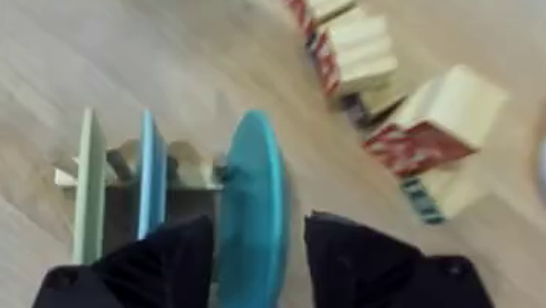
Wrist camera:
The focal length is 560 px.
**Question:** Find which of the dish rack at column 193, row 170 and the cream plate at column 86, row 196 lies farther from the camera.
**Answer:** Between the dish rack at column 193, row 170 and the cream plate at column 86, row 196, the object deeper in the scene is the dish rack.

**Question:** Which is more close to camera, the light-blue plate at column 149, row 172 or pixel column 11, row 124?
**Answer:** The light-blue plate at column 149, row 172 and pixel column 11, row 124 differ in depth, and the closer of them is the light-blue plate at column 149, row 172.

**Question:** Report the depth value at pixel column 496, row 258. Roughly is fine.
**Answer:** Along the camera's viewing axis, pixel column 496, row 258 is 343 mm out.

